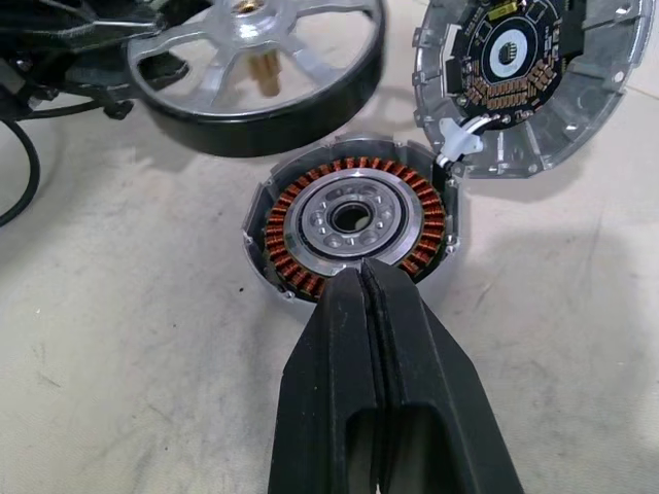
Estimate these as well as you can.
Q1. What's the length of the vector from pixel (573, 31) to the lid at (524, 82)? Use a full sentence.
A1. The distance separating pixel (573, 31) and the lid at (524, 82) is roughly 2.0 centimeters.

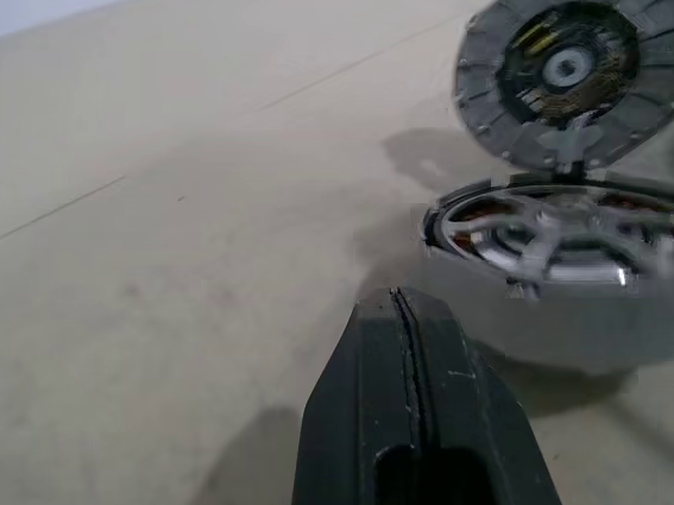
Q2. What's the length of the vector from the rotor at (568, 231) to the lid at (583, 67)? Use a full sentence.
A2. The distance separating the rotor at (568, 231) and the lid at (583, 67) is roughly 6.9 centimeters.

